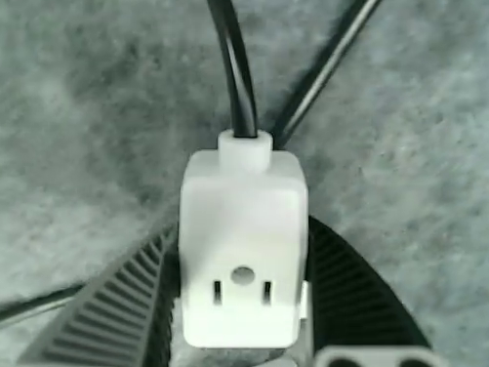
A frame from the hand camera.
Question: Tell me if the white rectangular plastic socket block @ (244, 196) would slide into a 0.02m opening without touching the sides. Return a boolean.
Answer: false

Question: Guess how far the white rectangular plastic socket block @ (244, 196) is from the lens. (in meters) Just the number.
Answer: 0.102

